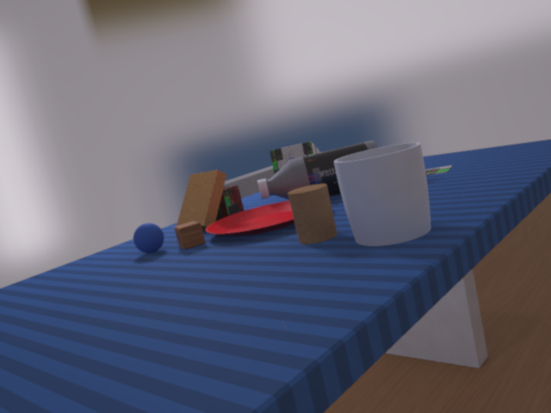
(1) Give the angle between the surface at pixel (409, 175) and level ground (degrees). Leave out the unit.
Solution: 89
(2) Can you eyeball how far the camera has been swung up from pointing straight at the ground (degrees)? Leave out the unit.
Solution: 81
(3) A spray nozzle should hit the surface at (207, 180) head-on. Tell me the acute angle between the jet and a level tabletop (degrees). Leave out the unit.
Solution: 37
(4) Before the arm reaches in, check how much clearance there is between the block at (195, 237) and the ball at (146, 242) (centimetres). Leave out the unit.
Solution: 1.9
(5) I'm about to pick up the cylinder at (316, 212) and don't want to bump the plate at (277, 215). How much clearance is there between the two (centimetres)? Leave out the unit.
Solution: 4.6
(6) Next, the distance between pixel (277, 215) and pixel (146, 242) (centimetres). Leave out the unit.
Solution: 18.1
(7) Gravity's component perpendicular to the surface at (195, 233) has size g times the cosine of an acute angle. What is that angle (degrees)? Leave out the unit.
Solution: 90
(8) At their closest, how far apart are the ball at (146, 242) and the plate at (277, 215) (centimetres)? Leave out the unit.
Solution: 5.6
